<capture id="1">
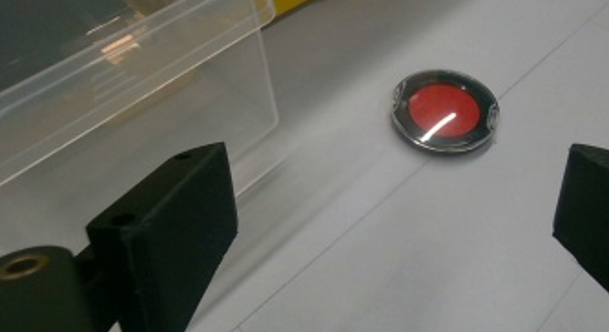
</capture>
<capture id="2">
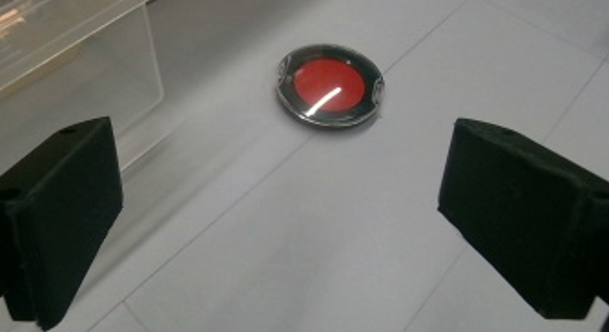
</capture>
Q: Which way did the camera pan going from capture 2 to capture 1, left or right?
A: left
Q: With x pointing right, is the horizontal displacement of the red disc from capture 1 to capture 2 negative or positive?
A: negative
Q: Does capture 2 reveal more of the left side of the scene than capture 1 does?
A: no
